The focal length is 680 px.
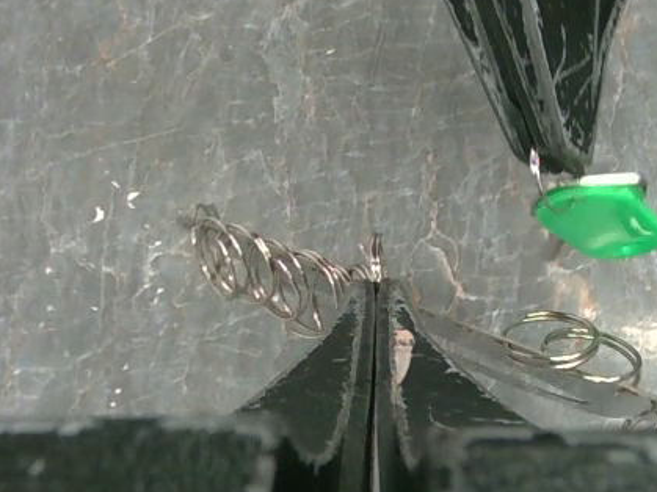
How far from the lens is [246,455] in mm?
34

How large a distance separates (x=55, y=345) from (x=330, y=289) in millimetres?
173

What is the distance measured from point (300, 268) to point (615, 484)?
0.356 meters

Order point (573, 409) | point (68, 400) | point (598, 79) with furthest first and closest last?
1. point (68, 400)
2. point (573, 409)
3. point (598, 79)

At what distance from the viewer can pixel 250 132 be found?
1.433 ft

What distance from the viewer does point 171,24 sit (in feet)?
1.625

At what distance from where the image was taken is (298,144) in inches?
16.61

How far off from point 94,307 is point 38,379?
0.051m

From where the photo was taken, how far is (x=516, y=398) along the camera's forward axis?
0.330 meters

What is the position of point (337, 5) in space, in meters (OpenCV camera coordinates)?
(0.007, -0.164, 0.454)

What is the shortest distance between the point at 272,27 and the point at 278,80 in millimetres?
46

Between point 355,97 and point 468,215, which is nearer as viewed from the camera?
point 468,215

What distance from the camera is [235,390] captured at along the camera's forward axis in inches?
14.76

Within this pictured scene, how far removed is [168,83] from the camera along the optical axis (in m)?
0.474

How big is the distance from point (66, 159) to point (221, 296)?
0.546 ft

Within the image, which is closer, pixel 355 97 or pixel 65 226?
pixel 355 97

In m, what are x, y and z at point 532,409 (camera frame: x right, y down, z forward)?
(0.099, 0.079, 0.326)

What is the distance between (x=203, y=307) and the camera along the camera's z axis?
15.77 inches

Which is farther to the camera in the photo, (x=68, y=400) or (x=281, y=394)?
(x=68, y=400)

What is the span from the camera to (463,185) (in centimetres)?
37.8

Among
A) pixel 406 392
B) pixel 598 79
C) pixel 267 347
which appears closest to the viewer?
pixel 406 392

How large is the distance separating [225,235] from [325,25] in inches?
6.29

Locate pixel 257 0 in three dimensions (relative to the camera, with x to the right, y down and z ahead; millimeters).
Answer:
(-49, -175, 478)
